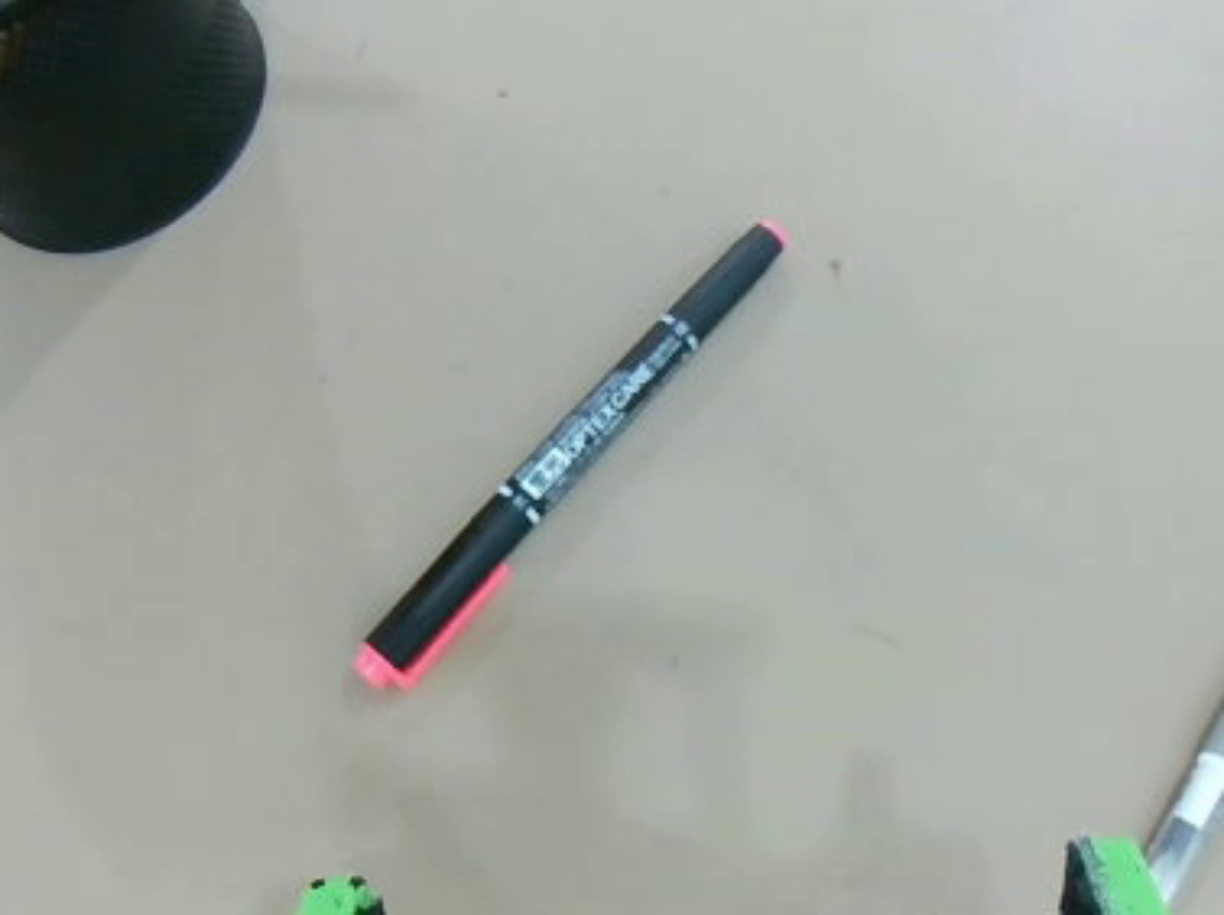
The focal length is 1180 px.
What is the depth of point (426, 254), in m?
0.249
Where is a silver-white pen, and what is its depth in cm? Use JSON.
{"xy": [1193, 822], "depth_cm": 25.4}
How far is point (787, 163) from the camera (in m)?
0.263
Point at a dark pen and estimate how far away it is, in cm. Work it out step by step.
Location: (569, 455)
Opposite edges: (369, 683), (772, 230)
Size in the image = sqrt((772 - 369)^2 + (683 - 230)^2) = 606 px
Actual size ≈ 13.0 cm
Depth = focal length * actual size / size in the image = 1180 * 13.0 / 606 = 25.3 cm
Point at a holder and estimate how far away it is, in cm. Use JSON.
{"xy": [27, 24], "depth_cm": 15.5}
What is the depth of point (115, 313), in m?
0.239
